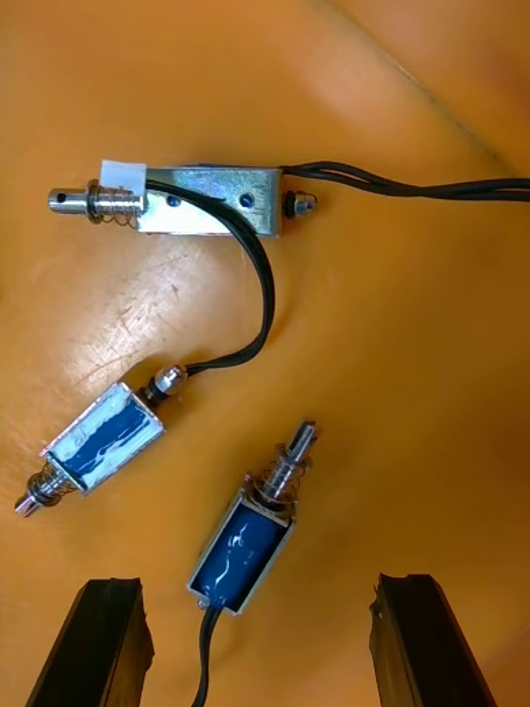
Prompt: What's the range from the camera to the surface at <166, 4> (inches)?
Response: 4.7

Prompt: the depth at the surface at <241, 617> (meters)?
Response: 0.146

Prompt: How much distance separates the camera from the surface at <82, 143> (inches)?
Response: 5.0

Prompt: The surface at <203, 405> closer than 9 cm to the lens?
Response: no

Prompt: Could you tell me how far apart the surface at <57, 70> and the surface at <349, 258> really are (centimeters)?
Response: 8.2

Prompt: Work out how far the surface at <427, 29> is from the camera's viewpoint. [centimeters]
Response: 11.3

